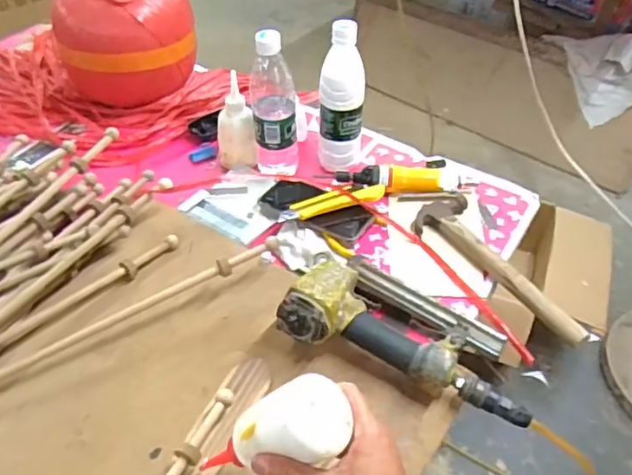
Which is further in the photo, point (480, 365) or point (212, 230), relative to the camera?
point (480, 365)

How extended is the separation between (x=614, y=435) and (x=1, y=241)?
1124mm

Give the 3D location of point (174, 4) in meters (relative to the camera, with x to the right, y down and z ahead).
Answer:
(-0.224, -0.368, 0.916)

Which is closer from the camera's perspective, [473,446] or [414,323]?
[414,323]

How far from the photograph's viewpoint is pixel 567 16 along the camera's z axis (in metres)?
1.75

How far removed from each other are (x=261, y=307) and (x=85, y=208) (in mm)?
287

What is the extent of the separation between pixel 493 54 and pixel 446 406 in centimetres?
150.7

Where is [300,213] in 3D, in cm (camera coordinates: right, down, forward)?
(-2.0, -3.2, 78.7)

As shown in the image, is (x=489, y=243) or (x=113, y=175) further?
(x=113, y=175)

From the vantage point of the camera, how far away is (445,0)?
7.135 ft

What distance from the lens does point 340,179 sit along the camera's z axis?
0.84 meters

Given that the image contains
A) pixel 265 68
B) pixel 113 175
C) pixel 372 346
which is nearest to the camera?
pixel 372 346

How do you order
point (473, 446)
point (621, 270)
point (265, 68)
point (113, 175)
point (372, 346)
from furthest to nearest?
point (621, 270) > point (473, 446) > point (113, 175) > point (265, 68) > point (372, 346)

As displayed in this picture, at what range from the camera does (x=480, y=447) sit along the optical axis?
47.94 inches

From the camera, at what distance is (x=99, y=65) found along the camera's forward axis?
883 mm

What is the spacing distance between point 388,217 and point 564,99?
116.6 centimetres

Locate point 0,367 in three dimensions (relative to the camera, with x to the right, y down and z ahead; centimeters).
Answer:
(-34.2, 14.1, 63.1)

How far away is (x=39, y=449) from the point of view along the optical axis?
0.58m

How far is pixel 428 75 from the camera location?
6.469ft

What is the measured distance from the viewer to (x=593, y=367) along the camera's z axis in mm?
1330

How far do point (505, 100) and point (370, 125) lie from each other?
17.07 inches

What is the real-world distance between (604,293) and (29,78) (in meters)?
1.23

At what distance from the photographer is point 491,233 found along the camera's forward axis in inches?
31.42
